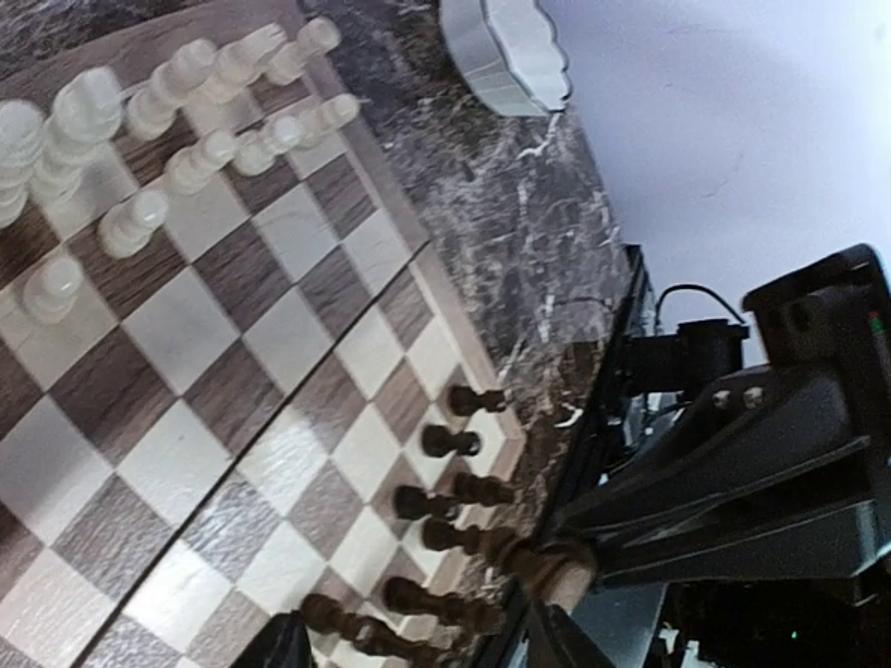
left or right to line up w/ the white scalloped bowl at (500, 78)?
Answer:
right
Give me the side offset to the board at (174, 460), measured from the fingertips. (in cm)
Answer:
7.4 centimetres to the left
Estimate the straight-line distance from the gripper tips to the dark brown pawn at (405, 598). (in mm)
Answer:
about 125 millimetres
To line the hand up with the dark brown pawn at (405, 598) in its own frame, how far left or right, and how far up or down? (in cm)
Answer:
0.3 centimetres to the left, 9.1 centimetres down
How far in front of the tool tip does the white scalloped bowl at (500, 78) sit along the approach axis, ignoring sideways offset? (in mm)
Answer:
about 305 millimetres
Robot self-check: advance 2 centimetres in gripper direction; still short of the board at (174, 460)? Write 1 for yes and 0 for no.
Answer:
1
